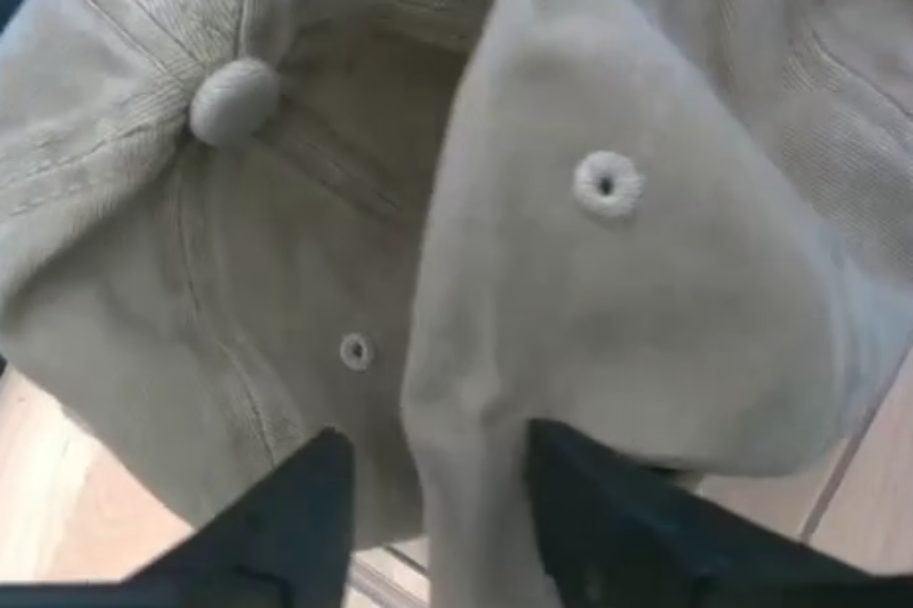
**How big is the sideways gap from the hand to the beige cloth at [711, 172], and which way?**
The horizontal offset in the image from the tool tip to the beige cloth at [711, 172] is 1.4 inches to the right.

